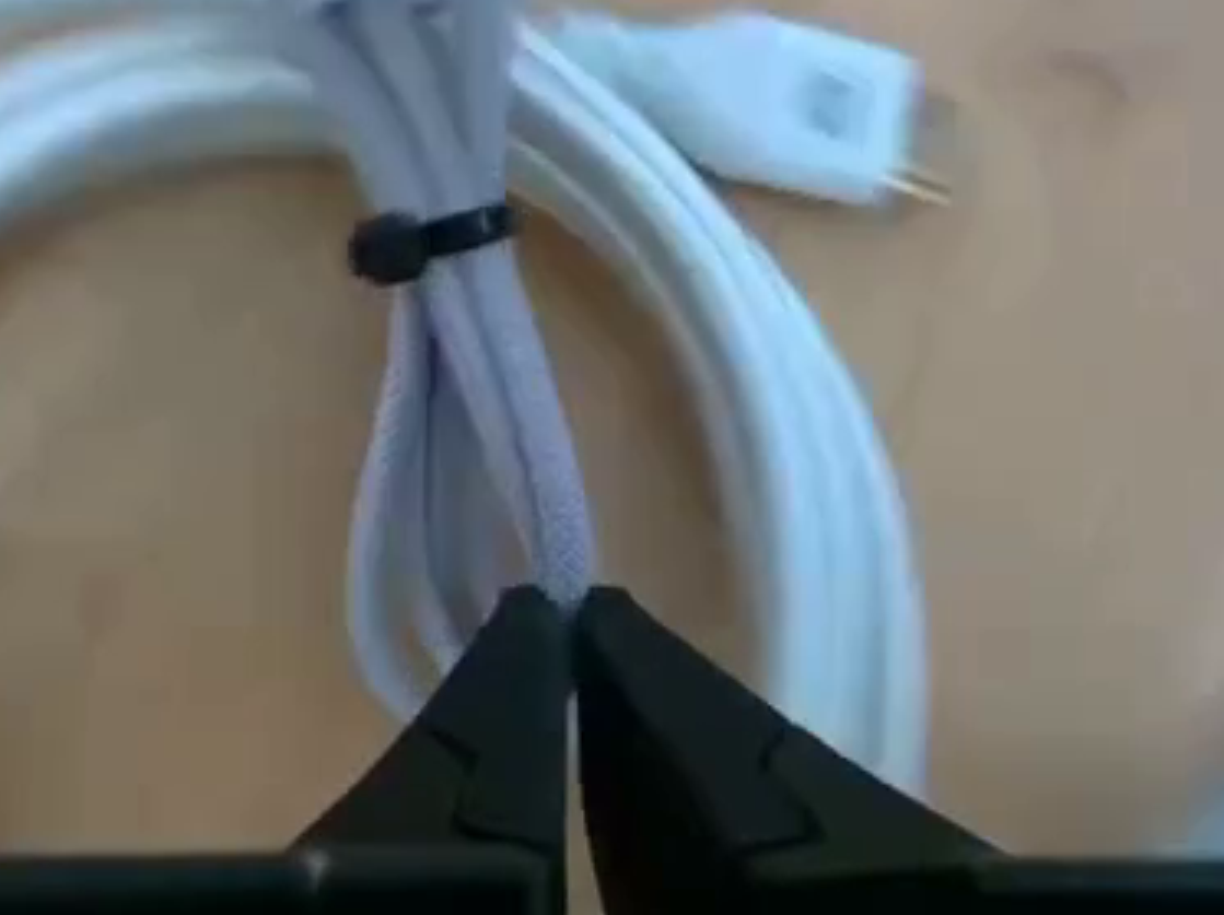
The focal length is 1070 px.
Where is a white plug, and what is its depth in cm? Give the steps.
Location: (785, 103)
Edges: (734, 180), (768, 16)
Span in the image = √((768 − 734)² + (180 − 16)²) = 167 px
True span ≈ 1.9 cm
Depth = focal length × true span / span in the image = 1070 × 1.9 / 167 = 12.2 cm
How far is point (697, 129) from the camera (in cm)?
12.6
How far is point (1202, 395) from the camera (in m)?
0.147
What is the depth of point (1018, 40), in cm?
14.6
